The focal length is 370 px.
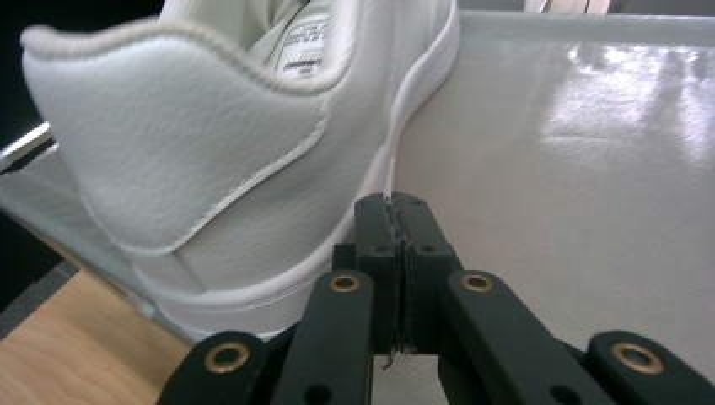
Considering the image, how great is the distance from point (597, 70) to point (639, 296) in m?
0.14

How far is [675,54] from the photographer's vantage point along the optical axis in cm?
19.4

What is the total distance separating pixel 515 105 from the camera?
0.631 feet

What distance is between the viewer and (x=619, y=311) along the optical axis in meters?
0.12

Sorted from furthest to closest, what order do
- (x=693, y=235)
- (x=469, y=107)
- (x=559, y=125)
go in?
(x=469, y=107), (x=559, y=125), (x=693, y=235)

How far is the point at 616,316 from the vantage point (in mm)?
115

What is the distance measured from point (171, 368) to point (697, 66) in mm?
426

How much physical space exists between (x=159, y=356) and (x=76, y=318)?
0.405ft

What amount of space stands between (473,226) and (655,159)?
0.275 ft

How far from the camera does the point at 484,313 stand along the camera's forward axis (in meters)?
0.06

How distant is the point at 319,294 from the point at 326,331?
0.01m

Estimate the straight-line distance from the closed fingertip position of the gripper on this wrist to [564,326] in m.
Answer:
0.07

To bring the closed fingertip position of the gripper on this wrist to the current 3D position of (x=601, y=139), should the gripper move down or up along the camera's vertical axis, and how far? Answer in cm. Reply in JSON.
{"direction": "up", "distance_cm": 3.8}

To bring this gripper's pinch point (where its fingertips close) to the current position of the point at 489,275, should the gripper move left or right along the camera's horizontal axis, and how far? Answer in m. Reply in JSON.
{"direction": "right", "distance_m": 0.018}

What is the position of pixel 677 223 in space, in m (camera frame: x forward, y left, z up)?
(0.132, -0.117, -0.007)

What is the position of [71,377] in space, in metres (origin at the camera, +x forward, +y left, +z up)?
(0.338, 0.264, -0.162)

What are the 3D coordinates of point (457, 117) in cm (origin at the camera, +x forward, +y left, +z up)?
(19.5, -5.4, 4.6)

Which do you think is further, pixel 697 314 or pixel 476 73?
pixel 476 73

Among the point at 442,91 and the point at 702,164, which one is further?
the point at 442,91

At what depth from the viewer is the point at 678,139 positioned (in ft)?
0.52

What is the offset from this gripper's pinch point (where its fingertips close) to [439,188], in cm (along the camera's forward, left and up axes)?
(5.3, -2.9, 1.5)

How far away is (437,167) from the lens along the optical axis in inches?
6.85

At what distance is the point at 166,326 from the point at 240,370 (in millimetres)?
350

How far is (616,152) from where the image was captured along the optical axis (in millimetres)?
159

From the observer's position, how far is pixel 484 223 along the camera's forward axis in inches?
5.82

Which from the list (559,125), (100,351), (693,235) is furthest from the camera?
(100,351)

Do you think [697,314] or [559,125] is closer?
[697,314]
